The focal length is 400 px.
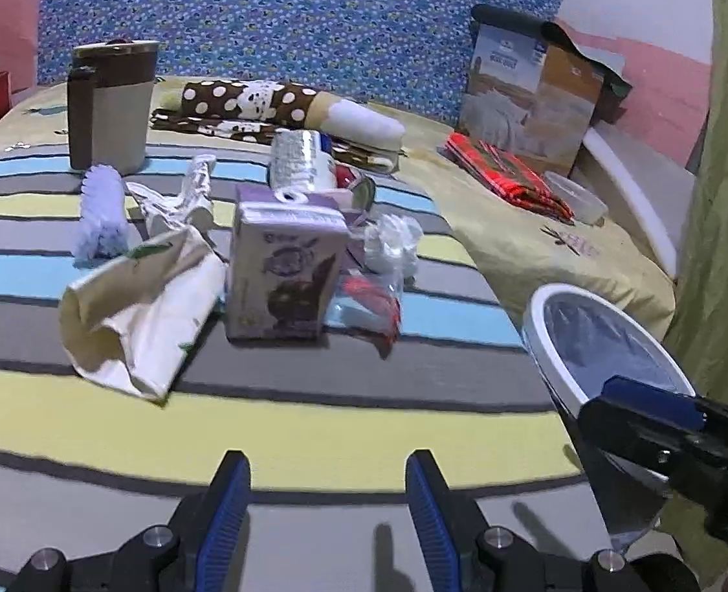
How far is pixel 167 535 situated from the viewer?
0.065m

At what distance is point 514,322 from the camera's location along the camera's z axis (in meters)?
0.730

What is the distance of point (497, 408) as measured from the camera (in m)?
0.215

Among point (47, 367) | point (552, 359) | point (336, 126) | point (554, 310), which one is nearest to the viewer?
point (47, 367)

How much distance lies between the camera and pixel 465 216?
683 mm

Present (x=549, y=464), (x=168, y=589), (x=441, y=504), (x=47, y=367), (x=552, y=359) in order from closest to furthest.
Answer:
(x=168, y=589)
(x=441, y=504)
(x=47, y=367)
(x=549, y=464)
(x=552, y=359)

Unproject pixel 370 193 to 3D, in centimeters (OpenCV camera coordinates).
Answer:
(0.6, -8.8, 33.6)

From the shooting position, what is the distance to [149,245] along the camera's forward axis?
17.0 cm

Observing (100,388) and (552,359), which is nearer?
(100,388)

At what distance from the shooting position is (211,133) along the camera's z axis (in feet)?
2.291

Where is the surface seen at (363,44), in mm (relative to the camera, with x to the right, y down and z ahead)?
(20, -922, 1246)

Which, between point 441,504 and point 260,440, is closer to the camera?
point 441,504

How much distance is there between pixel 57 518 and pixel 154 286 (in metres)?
0.121

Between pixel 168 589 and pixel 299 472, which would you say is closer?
pixel 168 589

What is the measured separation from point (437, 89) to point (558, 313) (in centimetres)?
131.9

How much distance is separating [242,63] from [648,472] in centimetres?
149.6

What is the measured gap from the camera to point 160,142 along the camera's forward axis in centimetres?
61.4

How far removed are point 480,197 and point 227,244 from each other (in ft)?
2.173

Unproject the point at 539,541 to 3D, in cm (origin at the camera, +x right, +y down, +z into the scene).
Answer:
(8.7, 11.1, 14.9)

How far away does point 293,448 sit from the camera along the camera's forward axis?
0.157 meters

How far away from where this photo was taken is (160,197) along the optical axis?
0.285 meters

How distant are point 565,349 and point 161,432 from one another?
0.414 metres
